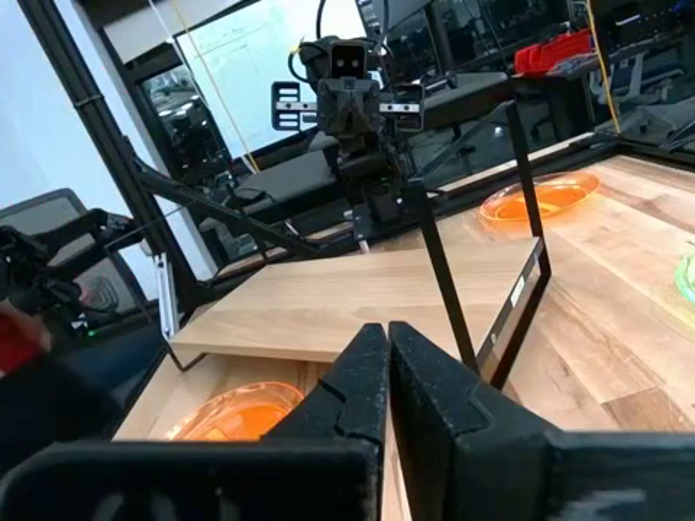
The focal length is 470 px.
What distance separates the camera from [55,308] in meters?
0.805

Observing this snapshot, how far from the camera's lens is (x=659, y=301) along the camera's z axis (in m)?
0.382

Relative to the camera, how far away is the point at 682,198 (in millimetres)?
521

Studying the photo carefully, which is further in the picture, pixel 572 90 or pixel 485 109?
pixel 572 90

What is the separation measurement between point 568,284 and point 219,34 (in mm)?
3049

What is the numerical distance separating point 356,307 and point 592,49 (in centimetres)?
258.1

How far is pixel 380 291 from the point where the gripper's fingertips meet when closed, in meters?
0.369

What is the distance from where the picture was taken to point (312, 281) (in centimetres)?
56.9

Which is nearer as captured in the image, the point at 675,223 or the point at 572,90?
the point at 675,223

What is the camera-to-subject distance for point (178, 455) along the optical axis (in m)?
0.035

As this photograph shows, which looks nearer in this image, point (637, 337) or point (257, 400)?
point (637, 337)

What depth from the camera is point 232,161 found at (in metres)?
3.253

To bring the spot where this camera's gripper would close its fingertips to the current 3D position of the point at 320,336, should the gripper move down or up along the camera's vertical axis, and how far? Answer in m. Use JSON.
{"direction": "down", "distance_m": 0.051}

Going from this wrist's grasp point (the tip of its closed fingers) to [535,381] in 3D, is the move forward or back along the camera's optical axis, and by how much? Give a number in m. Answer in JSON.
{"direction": "forward", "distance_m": 0.243}

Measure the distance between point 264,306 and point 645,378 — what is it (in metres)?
0.384

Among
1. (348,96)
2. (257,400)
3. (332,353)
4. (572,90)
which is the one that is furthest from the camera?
(572,90)

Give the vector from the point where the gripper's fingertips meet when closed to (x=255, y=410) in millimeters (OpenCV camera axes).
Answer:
(-97, 123, 336)

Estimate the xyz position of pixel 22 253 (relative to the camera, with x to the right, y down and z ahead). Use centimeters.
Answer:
(-53.7, -1.1, 76.4)

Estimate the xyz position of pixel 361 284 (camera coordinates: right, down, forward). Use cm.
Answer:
(1.5, 2.6, 51.2)

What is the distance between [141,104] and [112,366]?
296.2 cm

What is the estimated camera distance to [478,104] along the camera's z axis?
1005 mm

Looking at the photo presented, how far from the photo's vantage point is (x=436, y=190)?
0.843 metres

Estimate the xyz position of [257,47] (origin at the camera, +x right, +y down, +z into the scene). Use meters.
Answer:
(-0.571, -1.346, 2.951)

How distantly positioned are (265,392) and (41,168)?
2.843 meters

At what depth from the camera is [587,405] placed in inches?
12.38

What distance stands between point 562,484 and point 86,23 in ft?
12.339

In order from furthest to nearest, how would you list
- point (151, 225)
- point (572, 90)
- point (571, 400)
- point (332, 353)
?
point (572, 90)
point (151, 225)
point (332, 353)
point (571, 400)
